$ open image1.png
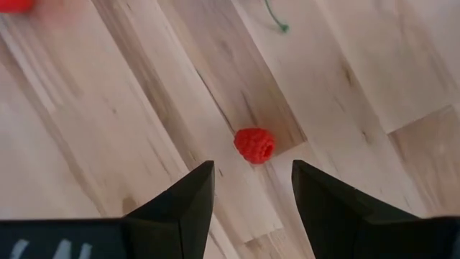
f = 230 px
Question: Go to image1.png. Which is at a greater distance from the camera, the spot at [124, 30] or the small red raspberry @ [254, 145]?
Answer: The spot at [124, 30]

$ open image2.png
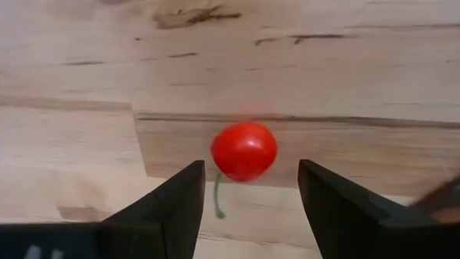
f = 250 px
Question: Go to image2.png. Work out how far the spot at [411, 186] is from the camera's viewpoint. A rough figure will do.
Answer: 5 in

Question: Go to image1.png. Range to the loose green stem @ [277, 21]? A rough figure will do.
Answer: 6 in

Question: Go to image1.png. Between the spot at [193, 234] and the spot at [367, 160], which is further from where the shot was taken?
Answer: The spot at [367, 160]

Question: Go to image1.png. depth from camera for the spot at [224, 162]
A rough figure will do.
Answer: 7 in

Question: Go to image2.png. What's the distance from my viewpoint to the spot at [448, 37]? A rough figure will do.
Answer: 3 in

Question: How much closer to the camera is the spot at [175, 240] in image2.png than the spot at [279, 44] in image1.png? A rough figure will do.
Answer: 3 in

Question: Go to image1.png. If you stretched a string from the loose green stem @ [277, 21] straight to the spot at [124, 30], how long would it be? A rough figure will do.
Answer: 4 in

